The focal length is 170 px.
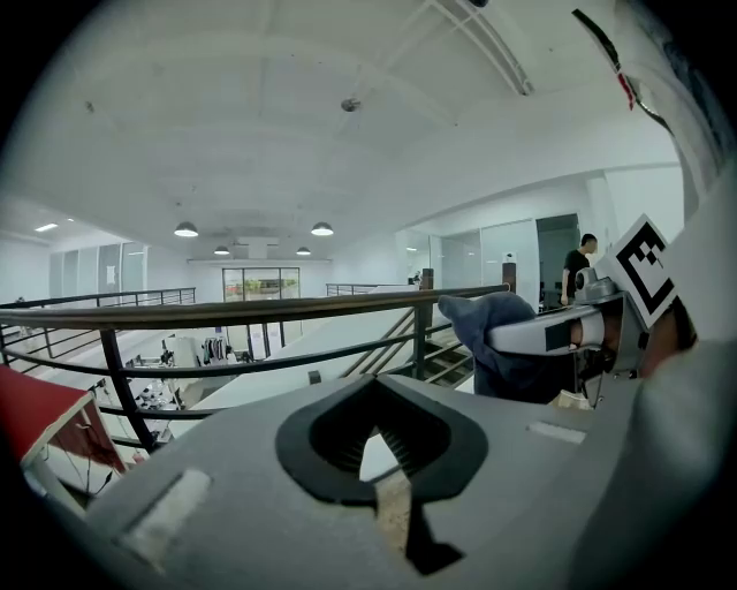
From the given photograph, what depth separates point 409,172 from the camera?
2.95 metres

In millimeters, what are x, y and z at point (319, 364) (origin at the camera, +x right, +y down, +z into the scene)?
(-663, 957, 2057)

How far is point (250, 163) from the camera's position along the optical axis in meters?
2.63

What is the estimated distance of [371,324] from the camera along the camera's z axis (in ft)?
7.96

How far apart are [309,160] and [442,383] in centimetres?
455.2

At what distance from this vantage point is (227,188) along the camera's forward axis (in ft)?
10.22

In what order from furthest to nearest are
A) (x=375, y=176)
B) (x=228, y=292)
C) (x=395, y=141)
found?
(x=228, y=292)
(x=375, y=176)
(x=395, y=141)

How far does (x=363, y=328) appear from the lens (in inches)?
93.12

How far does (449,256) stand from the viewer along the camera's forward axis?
4588 mm

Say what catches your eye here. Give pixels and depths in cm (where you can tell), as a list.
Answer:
- person (579, 263)
- handrail (230, 309): 45.4 cm
- cloth (489, 347)

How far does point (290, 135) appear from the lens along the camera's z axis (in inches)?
88.77

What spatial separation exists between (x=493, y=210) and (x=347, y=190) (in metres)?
3.55

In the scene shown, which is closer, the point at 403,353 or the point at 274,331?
the point at 403,353

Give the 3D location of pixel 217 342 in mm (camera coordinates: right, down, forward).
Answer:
(-6157, 2129, 5410)

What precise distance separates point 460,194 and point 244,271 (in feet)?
26.27

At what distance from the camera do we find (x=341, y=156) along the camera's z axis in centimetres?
294.4

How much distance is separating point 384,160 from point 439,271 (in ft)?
10.30

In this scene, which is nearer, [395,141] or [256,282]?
[395,141]
